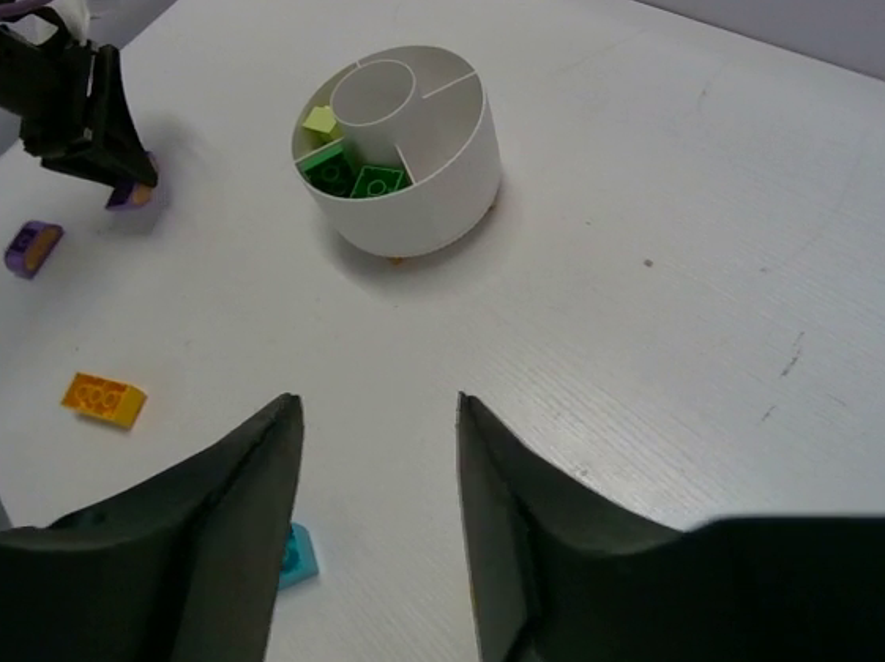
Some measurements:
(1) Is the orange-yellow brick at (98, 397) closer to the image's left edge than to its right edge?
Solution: yes
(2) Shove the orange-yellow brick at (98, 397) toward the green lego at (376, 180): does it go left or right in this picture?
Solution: right
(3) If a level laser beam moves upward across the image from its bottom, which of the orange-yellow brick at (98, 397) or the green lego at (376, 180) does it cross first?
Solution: the orange-yellow brick
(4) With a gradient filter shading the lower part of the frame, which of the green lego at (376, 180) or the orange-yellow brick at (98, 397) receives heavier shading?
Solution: the orange-yellow brick
